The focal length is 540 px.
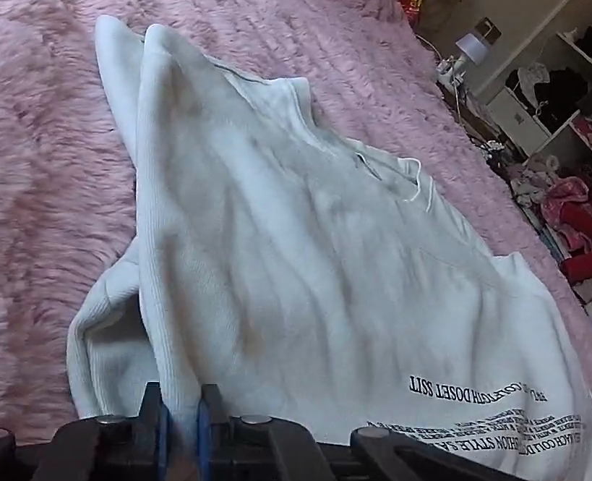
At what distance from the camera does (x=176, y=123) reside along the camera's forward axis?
0.243m

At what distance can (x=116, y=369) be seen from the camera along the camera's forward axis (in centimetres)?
14.5

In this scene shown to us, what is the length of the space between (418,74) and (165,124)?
129.9 centimetres

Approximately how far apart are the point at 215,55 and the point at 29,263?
0.311 metres

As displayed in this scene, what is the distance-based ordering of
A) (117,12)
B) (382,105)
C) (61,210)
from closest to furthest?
(61,210)
(117,12)
(382,105)

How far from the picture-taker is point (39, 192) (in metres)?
0.190

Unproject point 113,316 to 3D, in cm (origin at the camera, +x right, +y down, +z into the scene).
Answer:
(-5.3, 2.2, 15.2)

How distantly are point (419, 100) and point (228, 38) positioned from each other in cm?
69.8

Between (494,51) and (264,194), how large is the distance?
2.917m

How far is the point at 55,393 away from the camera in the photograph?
0.466ft

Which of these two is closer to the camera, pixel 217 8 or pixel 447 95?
pixel 217 8

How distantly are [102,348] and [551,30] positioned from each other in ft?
10.480

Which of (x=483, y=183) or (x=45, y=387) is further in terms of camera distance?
(x=483, y=183)

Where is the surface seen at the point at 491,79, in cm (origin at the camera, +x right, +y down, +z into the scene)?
(114.4, -90.1, 286.0)

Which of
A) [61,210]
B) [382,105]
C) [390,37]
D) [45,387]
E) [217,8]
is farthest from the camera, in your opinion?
[390,37]

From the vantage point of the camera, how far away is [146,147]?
212 millimetres

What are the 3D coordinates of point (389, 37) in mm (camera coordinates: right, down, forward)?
(280, -566, 1444)

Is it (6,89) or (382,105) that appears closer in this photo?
(6,89)

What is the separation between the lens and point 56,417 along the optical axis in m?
0.137

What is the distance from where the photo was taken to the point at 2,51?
0.227 metres

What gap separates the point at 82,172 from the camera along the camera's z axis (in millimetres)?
213

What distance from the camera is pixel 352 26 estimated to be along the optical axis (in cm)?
130.4

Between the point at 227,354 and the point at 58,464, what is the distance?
0.090m
